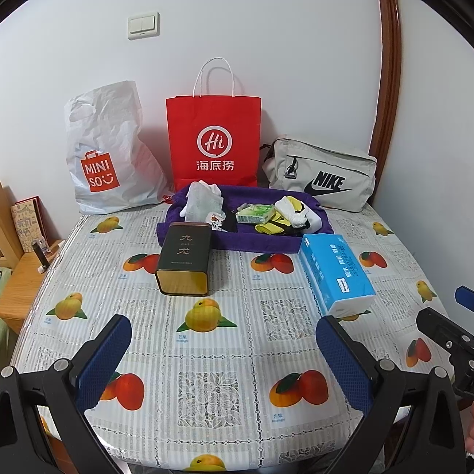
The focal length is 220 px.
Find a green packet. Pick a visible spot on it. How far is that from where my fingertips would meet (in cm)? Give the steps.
Where the fingertips would meet: pixel (223, 311), depth ≈ 13.1 cm
Green packet: pixel (248, 213), depth ≈ 47.6 cm
Ahead = object depth - fingertip depth = 47.6 - 13.1 = 34.5 cm
Right of the fingertips ≈ 5.4 cm
Down from the fingertips ≈ -12.2 cm
Total distance = √(ahead² + right² + down²) = √(34.5² + 5.4² + (-12.2)²) = 37.0 cm
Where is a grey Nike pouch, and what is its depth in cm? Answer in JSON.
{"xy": [337, 173], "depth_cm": 53.8}
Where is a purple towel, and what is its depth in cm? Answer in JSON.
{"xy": [246, 239], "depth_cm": 43.0}
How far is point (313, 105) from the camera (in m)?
0.556
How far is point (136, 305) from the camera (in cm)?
34.4
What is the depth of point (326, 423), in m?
0.204
